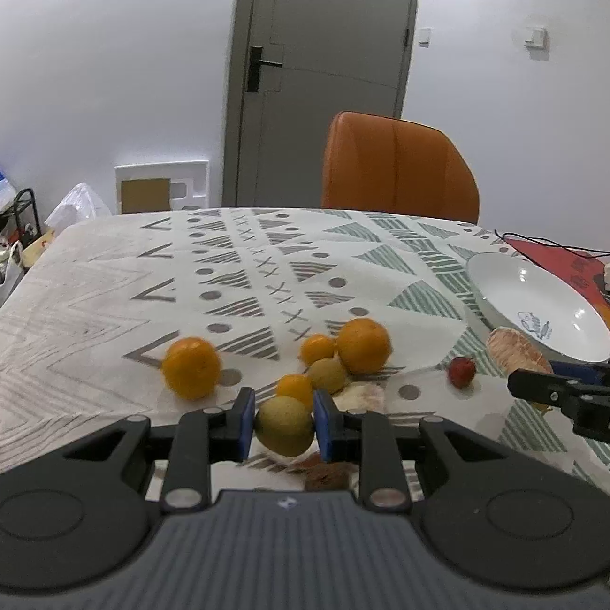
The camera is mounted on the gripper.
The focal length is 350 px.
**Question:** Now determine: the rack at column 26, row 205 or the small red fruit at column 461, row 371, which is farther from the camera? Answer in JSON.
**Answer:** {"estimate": "rack"}

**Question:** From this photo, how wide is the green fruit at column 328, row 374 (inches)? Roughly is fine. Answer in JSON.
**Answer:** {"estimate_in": 1}

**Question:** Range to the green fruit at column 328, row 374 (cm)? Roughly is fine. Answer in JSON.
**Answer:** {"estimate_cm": 23}

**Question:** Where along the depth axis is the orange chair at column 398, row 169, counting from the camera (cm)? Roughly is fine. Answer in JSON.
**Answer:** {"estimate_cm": 81}

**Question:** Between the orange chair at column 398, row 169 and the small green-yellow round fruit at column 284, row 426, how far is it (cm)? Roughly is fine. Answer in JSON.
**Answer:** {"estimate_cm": 84}

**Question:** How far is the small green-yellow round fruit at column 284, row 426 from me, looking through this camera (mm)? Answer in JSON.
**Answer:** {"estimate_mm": 128}

